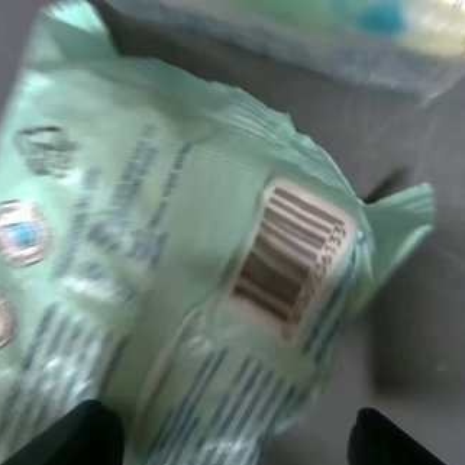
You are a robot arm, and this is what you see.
Query: Turned a quarter turn clockwise, would the printed barcode sit above the mint-green packet seen at (186, 251) in the picture?
Result: No
Query: If I drag the mint-green packet seen at (186, 251) straight toward the printed barcode, which way does it move in the image, right or left?
Result: Right
